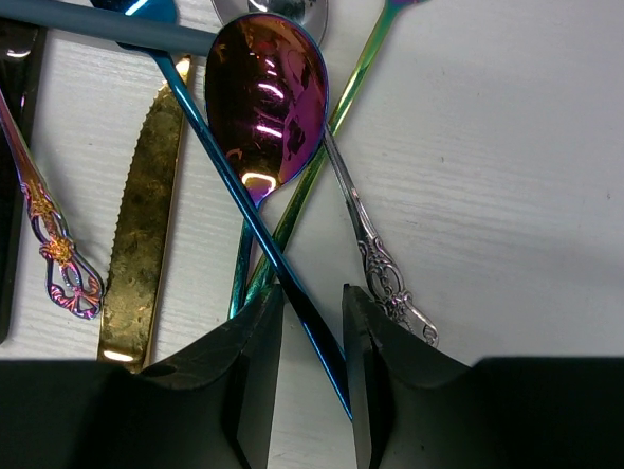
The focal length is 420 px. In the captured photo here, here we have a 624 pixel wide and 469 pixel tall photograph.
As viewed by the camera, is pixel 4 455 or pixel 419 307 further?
pixel 419 307

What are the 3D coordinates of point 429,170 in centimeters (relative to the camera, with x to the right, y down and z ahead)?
(4.0, -2.1, 14.1)

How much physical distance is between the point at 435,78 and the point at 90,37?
0.114 m

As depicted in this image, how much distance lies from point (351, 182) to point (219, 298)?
62mm

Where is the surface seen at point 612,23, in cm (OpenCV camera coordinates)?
(9.6, -6.7, 13.2)

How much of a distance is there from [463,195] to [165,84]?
0.106 metres

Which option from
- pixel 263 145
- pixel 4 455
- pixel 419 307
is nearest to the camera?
pixel 4 455

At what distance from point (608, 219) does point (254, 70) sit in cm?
12.8

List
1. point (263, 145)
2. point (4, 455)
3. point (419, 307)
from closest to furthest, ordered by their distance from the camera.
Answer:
point (4, 455) < point (263, 145) < point (419, 307)

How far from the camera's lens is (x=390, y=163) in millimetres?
141

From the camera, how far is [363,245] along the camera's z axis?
0.471 ft

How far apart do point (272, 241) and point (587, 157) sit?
0.110 m

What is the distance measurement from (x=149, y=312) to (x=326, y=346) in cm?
6.4

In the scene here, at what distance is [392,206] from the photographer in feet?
0.469

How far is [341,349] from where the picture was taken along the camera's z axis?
0.491 feet

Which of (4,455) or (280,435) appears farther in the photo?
(280,435)

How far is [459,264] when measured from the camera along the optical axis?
0.146m

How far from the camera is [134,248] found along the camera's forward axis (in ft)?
0.476

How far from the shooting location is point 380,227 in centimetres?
14.4

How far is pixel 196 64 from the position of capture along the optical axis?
134mm

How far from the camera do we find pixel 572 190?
0.141m

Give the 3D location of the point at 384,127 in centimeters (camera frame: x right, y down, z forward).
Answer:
(2.4, -3.6, 13.9)

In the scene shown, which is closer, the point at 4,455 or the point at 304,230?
the point at 4,455
